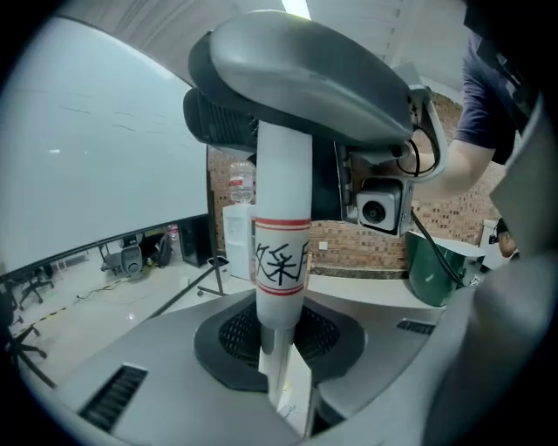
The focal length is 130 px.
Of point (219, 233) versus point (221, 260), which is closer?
point (221, 260)

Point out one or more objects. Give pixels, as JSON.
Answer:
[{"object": "white handle", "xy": [282, 217]}]

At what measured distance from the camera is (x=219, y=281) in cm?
101.1

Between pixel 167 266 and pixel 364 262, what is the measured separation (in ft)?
8.317

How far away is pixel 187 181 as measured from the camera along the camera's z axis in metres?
0.683

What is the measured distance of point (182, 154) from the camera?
2.016 feet

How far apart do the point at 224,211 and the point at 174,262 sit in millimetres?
1225

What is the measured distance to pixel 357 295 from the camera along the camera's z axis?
1.075m

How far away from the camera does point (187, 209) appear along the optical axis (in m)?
0.700

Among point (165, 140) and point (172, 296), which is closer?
point (165, 140)

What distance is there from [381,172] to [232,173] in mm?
1359

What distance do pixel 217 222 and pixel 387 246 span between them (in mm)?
2216

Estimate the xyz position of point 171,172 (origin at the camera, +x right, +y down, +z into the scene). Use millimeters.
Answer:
(-533, -233, 563)

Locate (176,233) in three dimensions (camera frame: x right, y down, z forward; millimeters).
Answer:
(-1390, 233, 1623)

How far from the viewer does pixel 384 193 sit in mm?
88

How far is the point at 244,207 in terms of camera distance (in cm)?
125.3

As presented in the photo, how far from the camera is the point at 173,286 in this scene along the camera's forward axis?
114.4 centimetres

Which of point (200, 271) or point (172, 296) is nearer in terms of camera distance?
point (172, 296)
